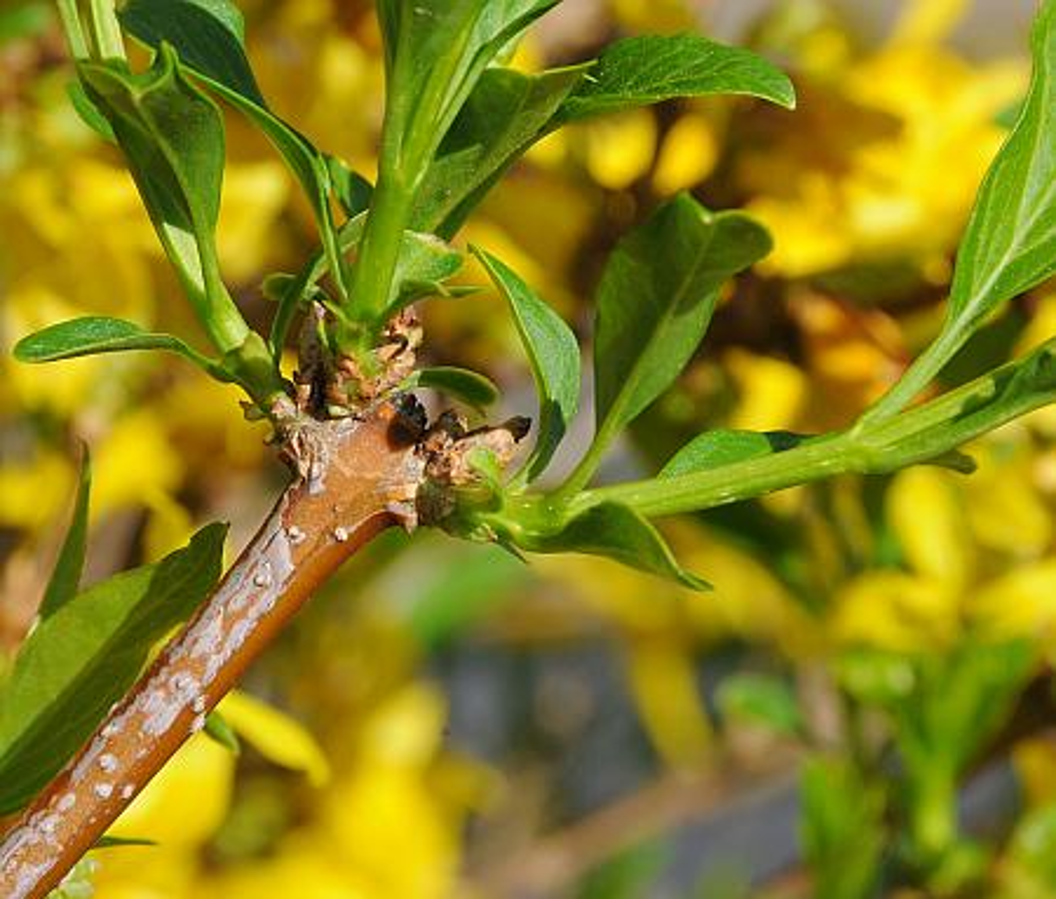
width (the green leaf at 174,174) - 0.3 in
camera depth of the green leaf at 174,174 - 11.5 in
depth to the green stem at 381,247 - 11.3 in
